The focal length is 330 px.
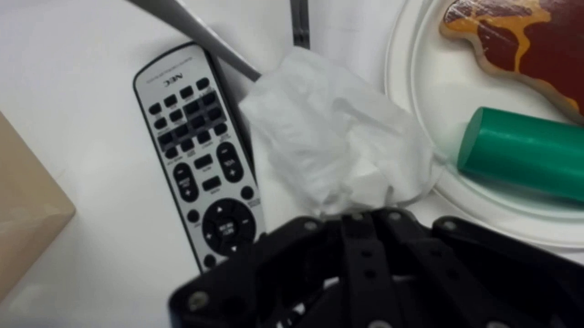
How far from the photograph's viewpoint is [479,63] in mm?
159

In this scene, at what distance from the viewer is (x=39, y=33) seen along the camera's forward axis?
0.228 m

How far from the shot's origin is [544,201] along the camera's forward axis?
148 millimetres

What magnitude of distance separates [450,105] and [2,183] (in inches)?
9.73

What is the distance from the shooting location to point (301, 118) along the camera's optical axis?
0.462ft

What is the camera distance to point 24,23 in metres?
0.231

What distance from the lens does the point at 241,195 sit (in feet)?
0.538

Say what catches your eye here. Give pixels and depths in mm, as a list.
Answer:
- plate [403, 68]: 161 mm
- remote [186, 118]: 174 mm

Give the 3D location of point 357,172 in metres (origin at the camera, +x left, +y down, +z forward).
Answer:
(-0.026, 0.003, 0.137)

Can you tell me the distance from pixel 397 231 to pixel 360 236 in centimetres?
1.4

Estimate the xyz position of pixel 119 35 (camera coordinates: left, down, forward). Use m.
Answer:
(0.111, -0.083, 0.212)

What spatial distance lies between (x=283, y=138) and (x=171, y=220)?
0.102 metres

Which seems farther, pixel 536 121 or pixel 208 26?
pixel 208 26

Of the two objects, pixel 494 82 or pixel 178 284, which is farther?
pixel 178 284

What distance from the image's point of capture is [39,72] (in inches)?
8.96

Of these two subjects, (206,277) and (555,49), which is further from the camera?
(555,49)

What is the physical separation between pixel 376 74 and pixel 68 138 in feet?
0.653

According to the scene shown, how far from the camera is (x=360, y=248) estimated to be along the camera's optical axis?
0.328ft
